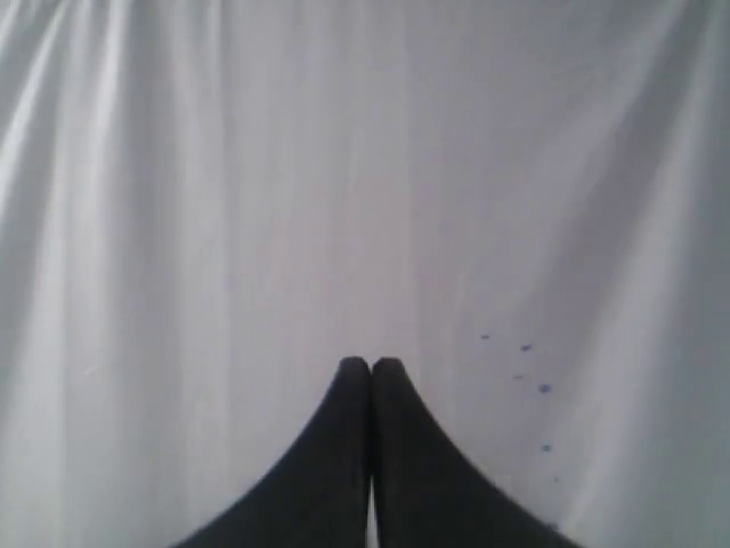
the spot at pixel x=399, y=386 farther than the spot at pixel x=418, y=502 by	3.4 cm.
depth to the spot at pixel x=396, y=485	7.4 cm.
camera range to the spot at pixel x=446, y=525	6.2 cm.
